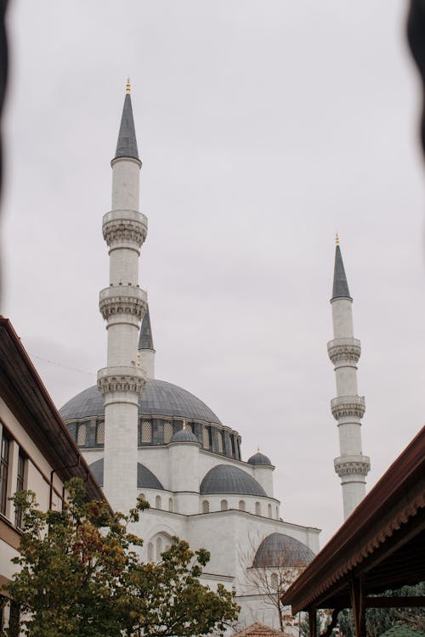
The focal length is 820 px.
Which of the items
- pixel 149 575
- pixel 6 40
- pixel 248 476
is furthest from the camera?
pixel 248 476

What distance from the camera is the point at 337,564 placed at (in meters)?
8.29

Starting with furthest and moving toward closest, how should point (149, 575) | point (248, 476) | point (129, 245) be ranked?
1. point (248, 476)
2. point (129, 245)
3. point (149, 575)

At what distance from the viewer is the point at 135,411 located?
34.6 meters

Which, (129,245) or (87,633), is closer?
(87,633)

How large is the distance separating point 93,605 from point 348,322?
35.2 meters

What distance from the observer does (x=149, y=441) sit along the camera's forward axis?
51875mm

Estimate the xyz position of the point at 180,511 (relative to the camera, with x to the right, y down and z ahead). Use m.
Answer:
(-1.86, 11.26, 47.84)

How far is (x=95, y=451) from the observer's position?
50125mm

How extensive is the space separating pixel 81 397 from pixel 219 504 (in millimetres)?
12843

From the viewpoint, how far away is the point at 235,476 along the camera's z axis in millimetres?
50094

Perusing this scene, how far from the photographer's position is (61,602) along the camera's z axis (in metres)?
12.6

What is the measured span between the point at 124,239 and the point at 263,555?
20.9 meters

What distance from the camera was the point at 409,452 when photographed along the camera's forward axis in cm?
475

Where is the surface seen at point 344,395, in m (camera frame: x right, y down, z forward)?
(7.29, 4.24, 45.31)

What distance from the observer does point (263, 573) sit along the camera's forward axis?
4472cm

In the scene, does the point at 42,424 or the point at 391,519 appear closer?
the point at 391,519

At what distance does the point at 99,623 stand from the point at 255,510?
37.4m

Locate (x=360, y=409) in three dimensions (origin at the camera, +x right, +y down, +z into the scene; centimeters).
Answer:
(813, 501, 4506)

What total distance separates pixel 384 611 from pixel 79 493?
16415 millimetres

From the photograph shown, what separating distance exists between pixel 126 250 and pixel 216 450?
2274 centimetres

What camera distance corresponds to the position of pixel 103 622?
12977mm
